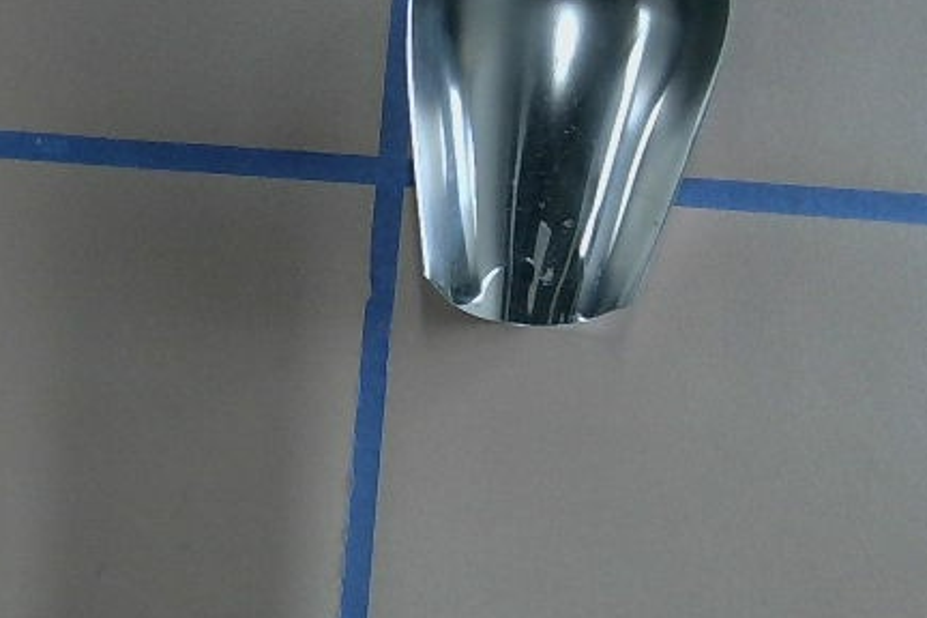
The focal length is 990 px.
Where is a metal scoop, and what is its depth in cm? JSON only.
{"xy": [567, 97], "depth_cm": 31.2}
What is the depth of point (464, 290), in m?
0.332
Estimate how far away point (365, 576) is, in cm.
35.2
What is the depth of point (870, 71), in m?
0.334
